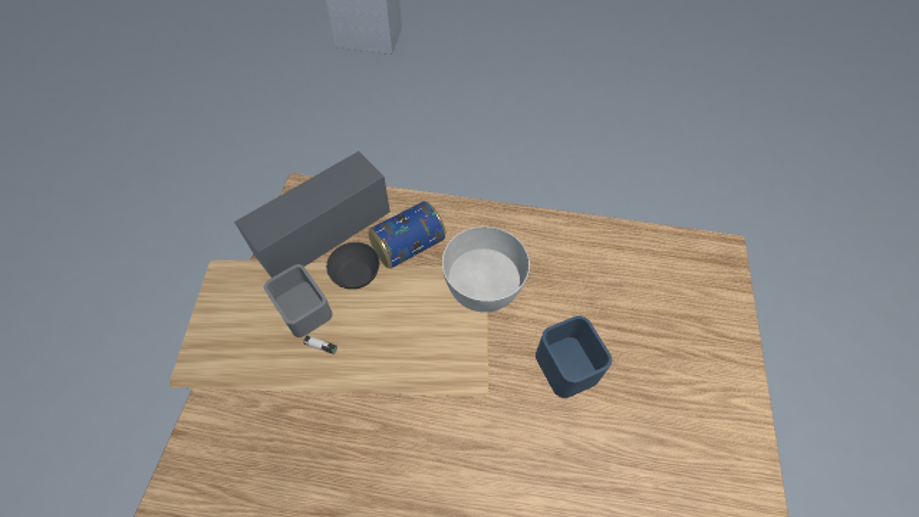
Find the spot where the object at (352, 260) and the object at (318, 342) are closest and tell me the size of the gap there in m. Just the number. 0.086
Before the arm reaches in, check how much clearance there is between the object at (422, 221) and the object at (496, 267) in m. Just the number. 0.024
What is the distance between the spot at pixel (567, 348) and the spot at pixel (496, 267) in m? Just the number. 0.176
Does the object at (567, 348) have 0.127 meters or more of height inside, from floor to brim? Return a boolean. false
